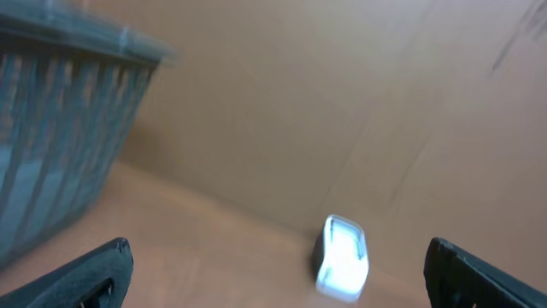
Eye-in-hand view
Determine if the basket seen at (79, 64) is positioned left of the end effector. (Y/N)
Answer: Y
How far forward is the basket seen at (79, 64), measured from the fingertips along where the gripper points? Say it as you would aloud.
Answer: sixteen centimetres
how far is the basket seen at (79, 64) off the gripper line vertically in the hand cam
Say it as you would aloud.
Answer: four centimetres up
